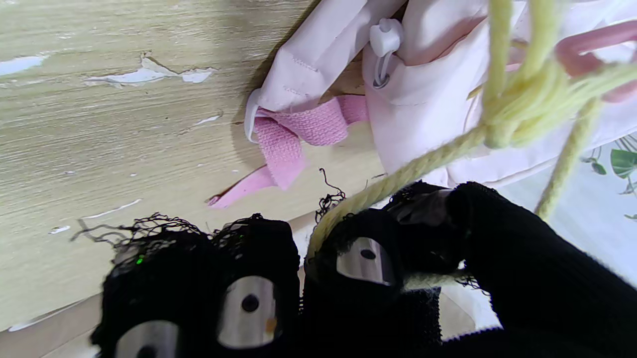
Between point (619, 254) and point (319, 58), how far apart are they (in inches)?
30.54

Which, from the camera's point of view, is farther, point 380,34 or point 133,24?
point 380,34

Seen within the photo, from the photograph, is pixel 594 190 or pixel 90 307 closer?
pixel 90 307

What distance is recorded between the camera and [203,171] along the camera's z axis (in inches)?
8.54

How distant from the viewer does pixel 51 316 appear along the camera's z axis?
0.36 m

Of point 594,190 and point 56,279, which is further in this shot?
point 594,190

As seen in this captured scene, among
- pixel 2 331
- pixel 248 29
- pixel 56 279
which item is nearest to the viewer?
pixel 248 29

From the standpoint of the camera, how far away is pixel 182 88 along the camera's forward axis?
13.9 cm

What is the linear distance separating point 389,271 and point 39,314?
19.09 inches

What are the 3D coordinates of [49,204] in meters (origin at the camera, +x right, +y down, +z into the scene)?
(-0.170, 0.017, 0.172)

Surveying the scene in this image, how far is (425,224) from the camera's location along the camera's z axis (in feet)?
0.34

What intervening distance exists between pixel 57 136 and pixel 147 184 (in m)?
0.07

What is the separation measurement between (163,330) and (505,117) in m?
0.14

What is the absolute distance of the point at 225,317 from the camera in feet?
0.23

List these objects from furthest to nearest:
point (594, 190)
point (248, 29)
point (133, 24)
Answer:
point (594, 190), point (248, 29), point (133, 24)

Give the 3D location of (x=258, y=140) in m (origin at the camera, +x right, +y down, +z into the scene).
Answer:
(-0.039, -0.027, 0.193)

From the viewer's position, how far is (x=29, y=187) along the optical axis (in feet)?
0.50

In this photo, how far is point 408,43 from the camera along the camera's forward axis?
140 millimetres

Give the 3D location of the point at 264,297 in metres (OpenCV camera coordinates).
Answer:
(-0.013, 0.032, 0.073)

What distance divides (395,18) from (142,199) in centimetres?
21.9

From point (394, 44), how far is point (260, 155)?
13.6 centimetres

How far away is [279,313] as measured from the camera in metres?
0.07

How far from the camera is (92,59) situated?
10.8cm
